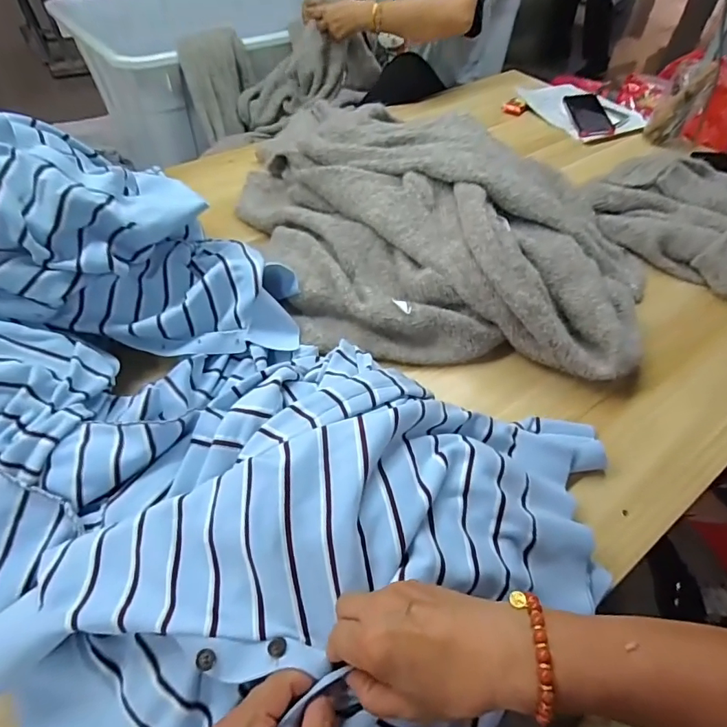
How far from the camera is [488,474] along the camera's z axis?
16.75 inches

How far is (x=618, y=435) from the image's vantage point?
0.551 meters

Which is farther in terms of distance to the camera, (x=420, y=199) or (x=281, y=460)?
(x=420, y=199)

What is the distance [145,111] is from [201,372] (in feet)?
3.854

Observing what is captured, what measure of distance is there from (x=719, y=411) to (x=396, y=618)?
1.697ft

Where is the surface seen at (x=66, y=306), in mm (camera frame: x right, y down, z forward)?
(-340, -66, 529)

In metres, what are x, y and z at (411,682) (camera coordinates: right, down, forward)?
(0.027, 0.180, 0.261)

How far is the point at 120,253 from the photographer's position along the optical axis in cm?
54.6

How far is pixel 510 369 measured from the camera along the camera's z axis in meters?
0.618

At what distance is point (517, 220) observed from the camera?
662mm

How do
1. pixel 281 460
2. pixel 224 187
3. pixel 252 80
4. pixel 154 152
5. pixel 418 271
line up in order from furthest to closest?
1. pixel 154 152
2. pixel 252 80
3. pixel 224 187
4. pixel 418 271
5. pixel 281 460

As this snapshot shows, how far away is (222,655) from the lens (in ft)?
1.063

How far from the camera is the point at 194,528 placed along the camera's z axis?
38.1cm

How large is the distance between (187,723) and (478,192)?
2.104ft

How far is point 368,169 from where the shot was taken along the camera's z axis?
2.314 feet

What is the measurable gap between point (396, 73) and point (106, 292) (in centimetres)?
92.7

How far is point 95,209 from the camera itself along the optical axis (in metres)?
0.508

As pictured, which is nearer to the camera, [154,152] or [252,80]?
[252,80]

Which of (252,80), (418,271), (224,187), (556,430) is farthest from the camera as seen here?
(252,80)

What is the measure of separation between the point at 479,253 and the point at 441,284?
0.061m

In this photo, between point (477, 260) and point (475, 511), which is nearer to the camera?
point (475, 511)

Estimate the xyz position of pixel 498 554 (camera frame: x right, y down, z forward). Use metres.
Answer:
(0.116, 0.164, 0.397)

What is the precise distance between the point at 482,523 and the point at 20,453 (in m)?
0.435
